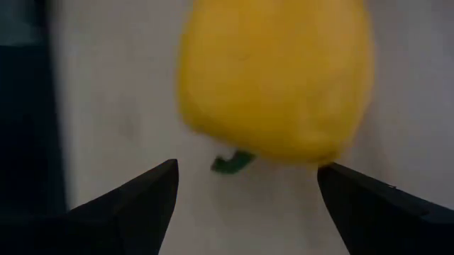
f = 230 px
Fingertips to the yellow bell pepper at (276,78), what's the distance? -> My estimate: 4.7cm.
